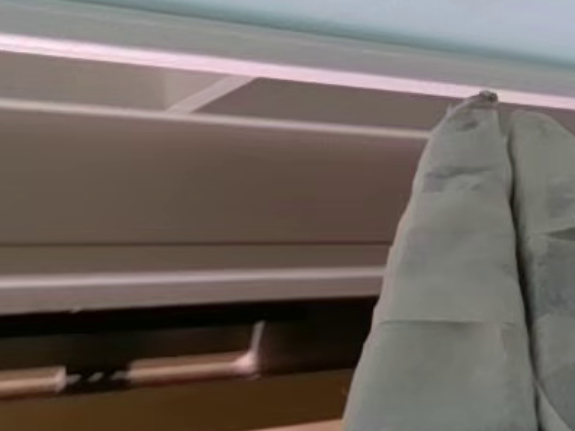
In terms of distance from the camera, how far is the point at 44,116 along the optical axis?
642 mm

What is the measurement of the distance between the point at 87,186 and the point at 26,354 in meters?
0.181

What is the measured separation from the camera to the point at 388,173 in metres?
0.761

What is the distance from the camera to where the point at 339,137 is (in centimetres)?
74.8

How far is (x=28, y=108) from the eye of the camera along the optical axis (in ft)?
2.052

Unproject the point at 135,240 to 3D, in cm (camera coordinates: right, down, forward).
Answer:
(-10.0, 1.6, 66.2)

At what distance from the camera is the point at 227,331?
34.82 inches

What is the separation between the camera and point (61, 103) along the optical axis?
0.629 metres

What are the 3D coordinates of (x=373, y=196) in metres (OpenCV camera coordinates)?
(0.072, -0.015, 0.752)

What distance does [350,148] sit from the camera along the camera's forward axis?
0.751m

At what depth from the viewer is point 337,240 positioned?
0.730 meters

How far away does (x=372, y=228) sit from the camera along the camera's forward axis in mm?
745

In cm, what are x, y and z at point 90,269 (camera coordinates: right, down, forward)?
(-12.5, 3.5, 63.8)

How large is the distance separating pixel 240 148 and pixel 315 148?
0.211 feet
